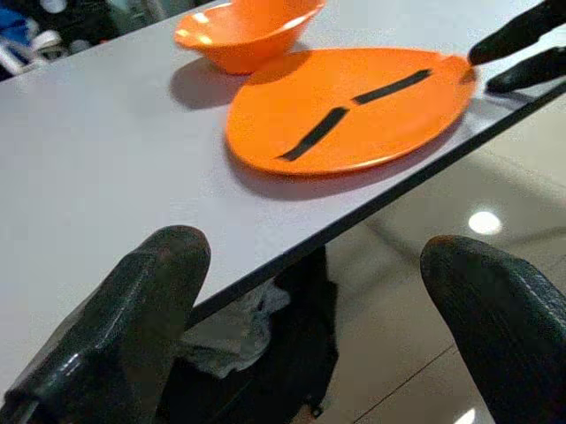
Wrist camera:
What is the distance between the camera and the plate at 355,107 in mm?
327 millimetres.
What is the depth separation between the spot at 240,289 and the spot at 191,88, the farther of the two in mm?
212 millimetres.
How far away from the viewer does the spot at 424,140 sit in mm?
261 millimetres.
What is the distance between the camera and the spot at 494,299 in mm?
71 millimetres.
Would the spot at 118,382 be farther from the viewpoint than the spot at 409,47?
Nope.
